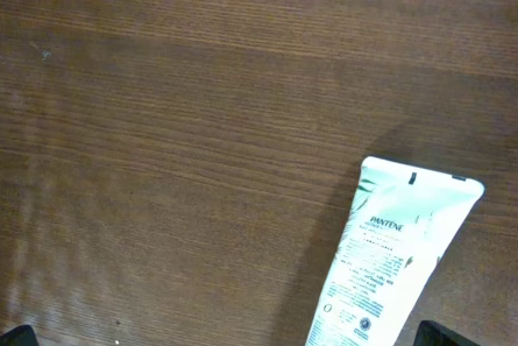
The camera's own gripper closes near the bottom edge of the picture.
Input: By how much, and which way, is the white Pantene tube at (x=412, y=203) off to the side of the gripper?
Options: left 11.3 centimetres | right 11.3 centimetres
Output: right 11.3 centimetres
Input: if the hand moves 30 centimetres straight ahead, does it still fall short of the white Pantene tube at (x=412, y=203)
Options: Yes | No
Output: No
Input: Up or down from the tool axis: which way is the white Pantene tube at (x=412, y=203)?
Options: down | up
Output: down
